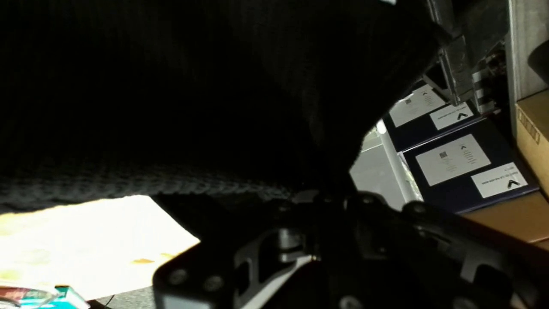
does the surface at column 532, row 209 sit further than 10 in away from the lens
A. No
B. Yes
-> B
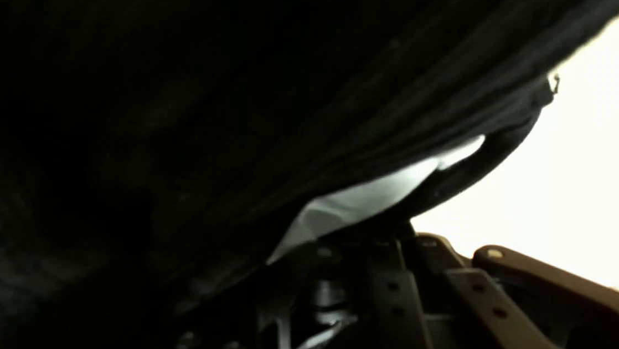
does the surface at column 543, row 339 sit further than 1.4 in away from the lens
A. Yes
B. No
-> A
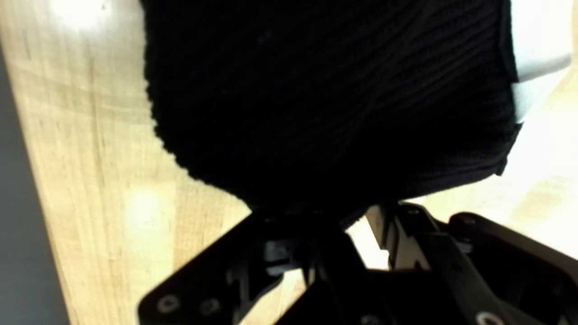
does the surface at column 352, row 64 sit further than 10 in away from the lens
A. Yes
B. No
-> B
